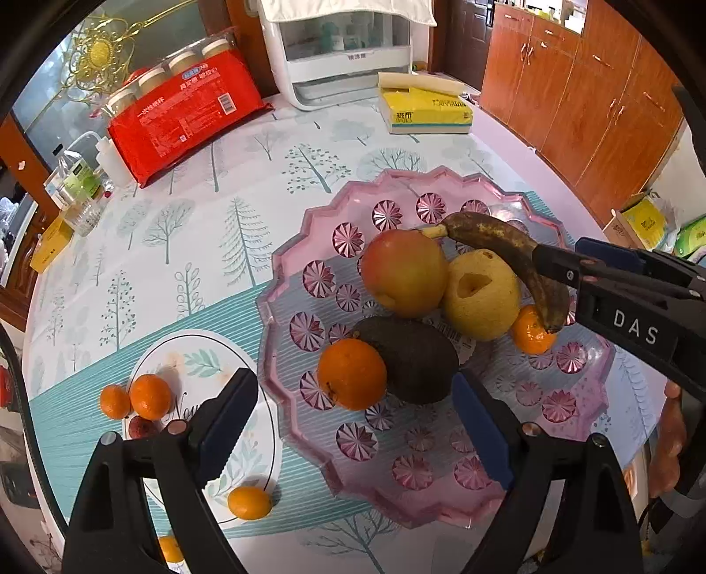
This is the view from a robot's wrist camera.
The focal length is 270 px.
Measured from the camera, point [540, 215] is 19.4 cm away.
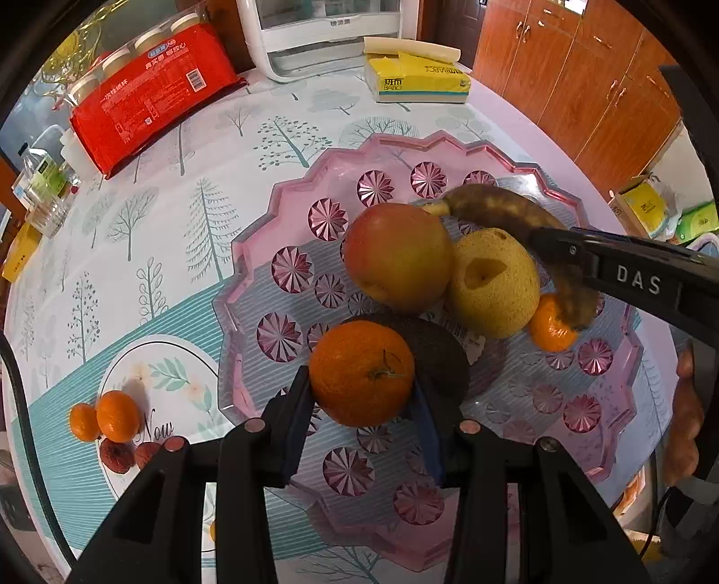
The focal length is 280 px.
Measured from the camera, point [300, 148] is 26.5 cm away.
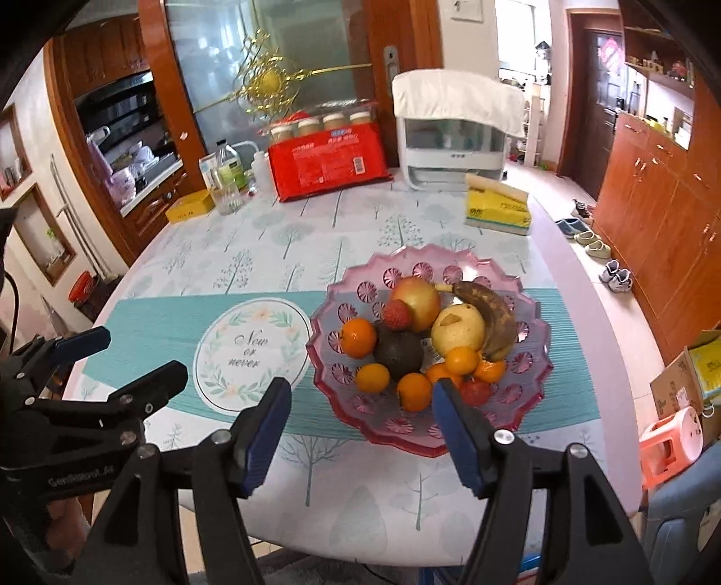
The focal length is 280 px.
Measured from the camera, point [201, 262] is 54.5 cm away.
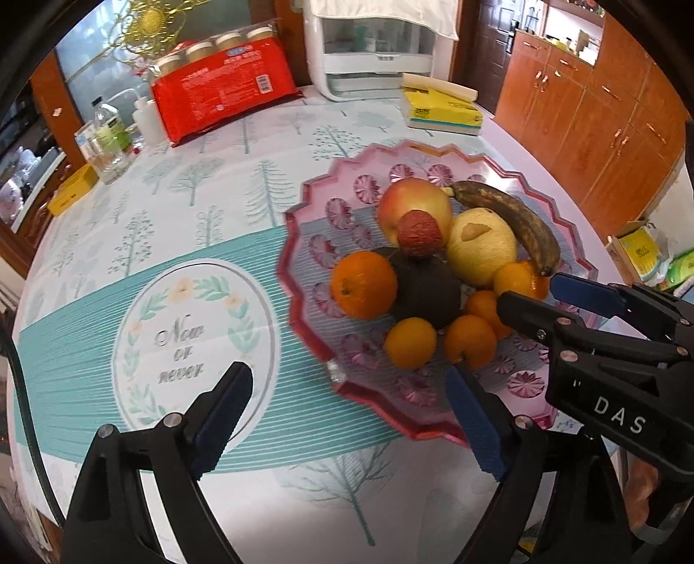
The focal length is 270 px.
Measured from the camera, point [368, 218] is 23.8 cm away.
